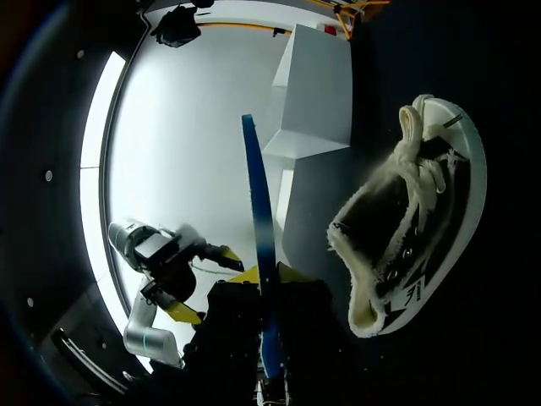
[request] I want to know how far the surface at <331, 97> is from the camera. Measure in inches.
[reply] 11.4 inches
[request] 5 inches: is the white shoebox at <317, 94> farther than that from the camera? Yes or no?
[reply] yes
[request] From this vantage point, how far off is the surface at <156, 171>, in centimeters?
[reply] 139.1 centimeters
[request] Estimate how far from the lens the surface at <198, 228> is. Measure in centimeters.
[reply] 156.2 centimeters
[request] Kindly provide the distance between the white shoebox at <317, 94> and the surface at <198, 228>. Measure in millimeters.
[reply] 1562 millimeters
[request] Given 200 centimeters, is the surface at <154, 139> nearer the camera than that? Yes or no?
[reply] yes
